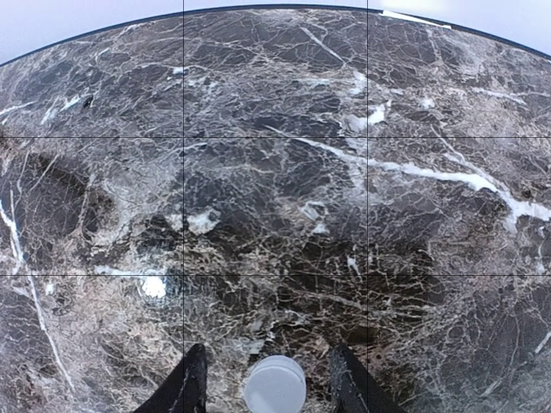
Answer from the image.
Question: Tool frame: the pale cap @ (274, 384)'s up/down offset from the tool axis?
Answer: Down by 0.5 inches.

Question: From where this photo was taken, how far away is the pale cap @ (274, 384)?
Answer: Approx. 3.8 inches.

